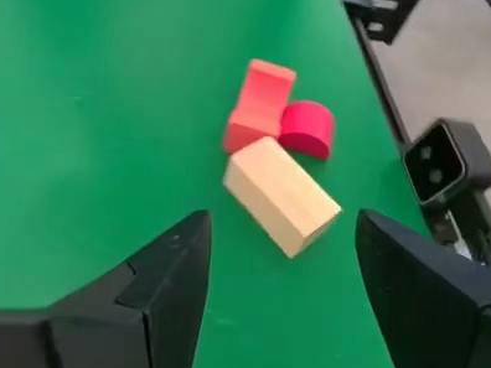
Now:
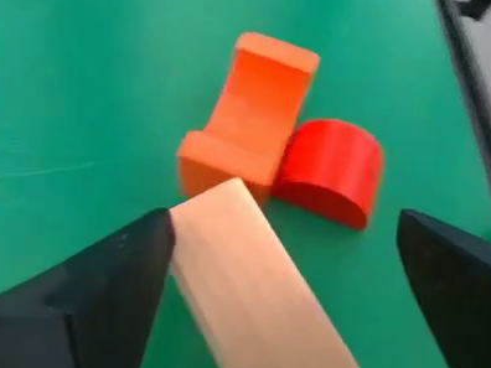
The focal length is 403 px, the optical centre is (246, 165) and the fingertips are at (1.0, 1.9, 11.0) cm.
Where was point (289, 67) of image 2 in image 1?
[280, 78]
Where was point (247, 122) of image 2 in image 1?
[260, 105]
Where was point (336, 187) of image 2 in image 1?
[313, 134]
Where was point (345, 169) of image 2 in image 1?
[316, 126]
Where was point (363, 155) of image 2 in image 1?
[323, 118]
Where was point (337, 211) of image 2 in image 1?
[314, 148]
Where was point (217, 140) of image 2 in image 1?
[246, 114]
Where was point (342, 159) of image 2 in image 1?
[314, 121]
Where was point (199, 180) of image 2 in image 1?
[239, 133]
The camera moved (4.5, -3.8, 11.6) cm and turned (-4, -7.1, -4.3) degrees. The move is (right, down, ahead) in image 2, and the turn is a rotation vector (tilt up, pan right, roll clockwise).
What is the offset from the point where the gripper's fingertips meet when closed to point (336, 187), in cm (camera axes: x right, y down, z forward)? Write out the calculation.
In image 1: (313, 134)
Lens distortion: small
With the camera's turn undone = (313, 134) rotated by (4, 7.1, 4.3) degrees = (370, 111)
Shift in y = 111 - 187 = -76 px
Pixels from centre = 111 - 165 = -54 px
Depth = (focal length * move down - pixels from centre * move ahead) / shift = (403 * (-3.8) - (-54) * 11.6) / (-76) = (-1531.4 - (-626.4)) / (-76) = -905 / (-76) = 11.9 cm
Right of the camera = (x - centre x) * depth / focal length = (336 - 246) * 11.9 / 403 = 2.7 cm
Down from the camera = (y - centre y) * depth / focal length = (187 - 165) * 11.9 / 403 = 0.6 cm
From the fingertips = (right, down, depth) - fingertips = (2.7, 0.6, 11.9) - (1.0, 1.9, 11.0) = (1.7, -1.3, 0.9) cm
If I closed now, would that point be between the fingertips? maybe
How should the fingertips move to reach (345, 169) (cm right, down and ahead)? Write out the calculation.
In image 1: (316, 126)
Lens distortion: small
With the camera's turn undone = (316, 126) rotated by (4, 7.1, 4.3) degrees = (374, 103)
Shift in y = 103 - 169 = -66 px
Pixels from centre = 103 - 165 = -62 px
Depth = (focal length * move down - pixels from centre * move ahead) / shift = (403 * (-3.8) - (-62) * 11.6) / (-66) = (-1531.4 - (-719.2)) / (-66) = -812.2 / (-66) = 12.3 cm
Right of the camera = (x - centre x) * depth / focal length = (345 - 246) * 12.3 / 403 = 3.0 cm
Down from the camera = (y - centre y) * depth / focal length = (169 - 165) * 12.3 / 403 = 0.1 cm
From the fingertips = (right, down, depth) - fingertips = (3.0, 0.1, 12.3) - (1.0, 1.9, 11.0) = (2.0, -1.8, 1.3) cm
If I closed now, would that point be between the fingertips? no
